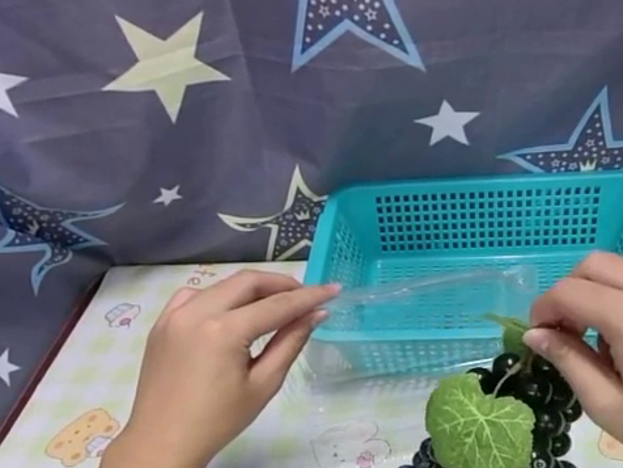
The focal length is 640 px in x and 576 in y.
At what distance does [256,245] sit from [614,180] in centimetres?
44.1

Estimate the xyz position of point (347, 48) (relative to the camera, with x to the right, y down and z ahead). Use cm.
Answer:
(3.4, -17.6, 57.8)

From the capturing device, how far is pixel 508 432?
33.8 cm

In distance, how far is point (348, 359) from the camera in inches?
23.96

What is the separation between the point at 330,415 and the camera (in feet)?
1.943

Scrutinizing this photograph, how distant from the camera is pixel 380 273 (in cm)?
75.1

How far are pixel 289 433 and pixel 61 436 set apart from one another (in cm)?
23.0

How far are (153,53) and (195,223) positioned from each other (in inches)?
9.67

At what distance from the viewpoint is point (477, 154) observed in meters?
0.679

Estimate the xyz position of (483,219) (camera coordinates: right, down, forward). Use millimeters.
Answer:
(201, -20, 734)

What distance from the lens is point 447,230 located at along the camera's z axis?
748 millimetres

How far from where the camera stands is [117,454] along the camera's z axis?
382 mm

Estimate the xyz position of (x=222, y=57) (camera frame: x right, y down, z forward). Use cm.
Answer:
(-7.9, -18.0, 63.9)

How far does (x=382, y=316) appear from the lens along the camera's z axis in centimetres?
67.8

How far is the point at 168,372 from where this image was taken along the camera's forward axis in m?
0.384
